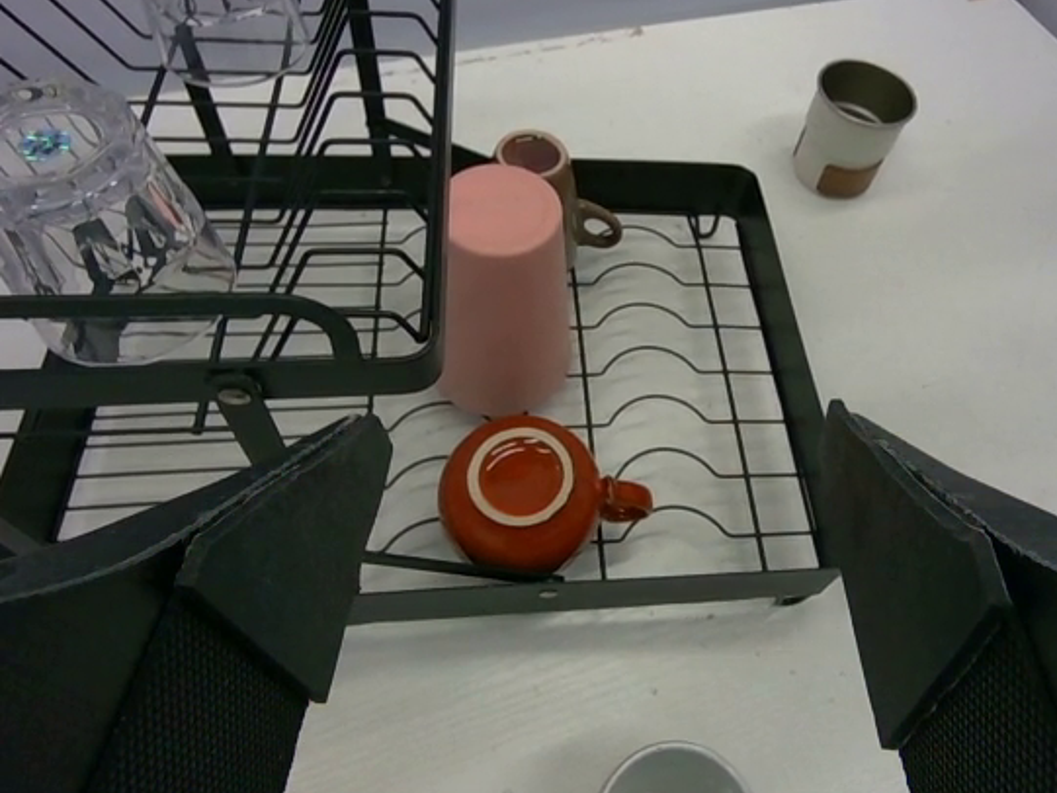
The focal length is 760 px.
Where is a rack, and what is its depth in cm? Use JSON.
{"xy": [782, 360], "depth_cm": 47.6}
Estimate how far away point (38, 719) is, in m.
0.065
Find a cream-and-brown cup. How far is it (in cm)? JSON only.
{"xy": [854, 129], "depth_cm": 55.7}
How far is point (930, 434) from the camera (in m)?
0.508
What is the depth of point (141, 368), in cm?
19.5
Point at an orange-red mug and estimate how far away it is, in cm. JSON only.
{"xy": [522, 491], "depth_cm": 36.0}
